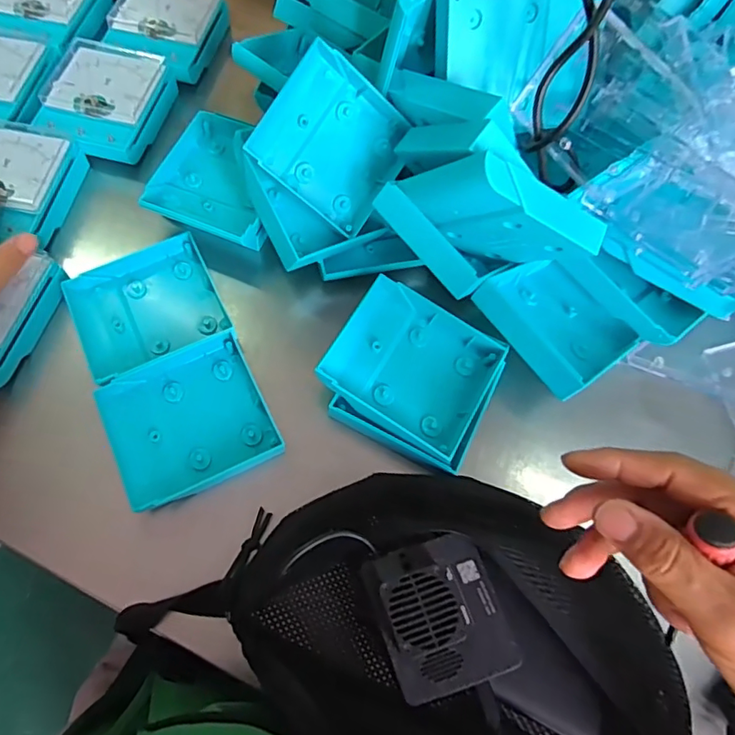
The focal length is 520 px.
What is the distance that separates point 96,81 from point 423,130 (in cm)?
31.9

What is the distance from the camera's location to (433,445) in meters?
0.388

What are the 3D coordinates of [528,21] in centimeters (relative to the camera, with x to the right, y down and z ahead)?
(10.9, -24.8, 38.4)

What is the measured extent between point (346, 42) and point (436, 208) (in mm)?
231

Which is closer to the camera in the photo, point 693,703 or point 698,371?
point 693,703

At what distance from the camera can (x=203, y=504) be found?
37.8 cm

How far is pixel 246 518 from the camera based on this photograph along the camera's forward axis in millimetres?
368

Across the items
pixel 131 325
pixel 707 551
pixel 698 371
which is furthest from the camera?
pixel 698 371

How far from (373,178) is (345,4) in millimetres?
184

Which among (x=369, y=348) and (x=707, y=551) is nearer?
(x=707, y=551)

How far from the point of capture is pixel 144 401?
0.382 metres

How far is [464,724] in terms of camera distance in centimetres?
30.9

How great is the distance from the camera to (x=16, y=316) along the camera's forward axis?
0.370 metres

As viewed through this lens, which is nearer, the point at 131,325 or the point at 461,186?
the point at 461,186

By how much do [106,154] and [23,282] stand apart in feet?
0.499

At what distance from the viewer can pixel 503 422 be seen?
0.441 metres

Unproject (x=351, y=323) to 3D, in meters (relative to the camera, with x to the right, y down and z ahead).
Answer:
(-0.017, -0.035, 0.397)

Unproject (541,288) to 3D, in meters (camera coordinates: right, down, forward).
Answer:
(0.141, -0.069, 0.465)

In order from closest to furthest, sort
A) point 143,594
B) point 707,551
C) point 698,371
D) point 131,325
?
point 707,551
point 143,594
point 131,325
point 698,371

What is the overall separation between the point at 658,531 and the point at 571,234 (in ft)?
0.709

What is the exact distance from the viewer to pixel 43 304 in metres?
0.389

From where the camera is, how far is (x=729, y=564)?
0.227 m

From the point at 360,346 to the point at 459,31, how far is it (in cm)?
23.4
